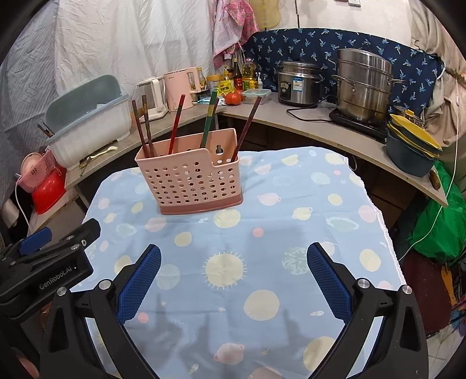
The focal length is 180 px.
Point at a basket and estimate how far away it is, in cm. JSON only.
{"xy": [194, 179], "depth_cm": 32.6}
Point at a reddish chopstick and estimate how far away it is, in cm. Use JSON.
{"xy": [182, 99], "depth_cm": 28.3}
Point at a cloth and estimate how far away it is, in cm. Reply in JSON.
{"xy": [233, 303], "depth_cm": 23.5}
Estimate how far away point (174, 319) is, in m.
0.217
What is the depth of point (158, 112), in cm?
80.7
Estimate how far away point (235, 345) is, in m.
0.185
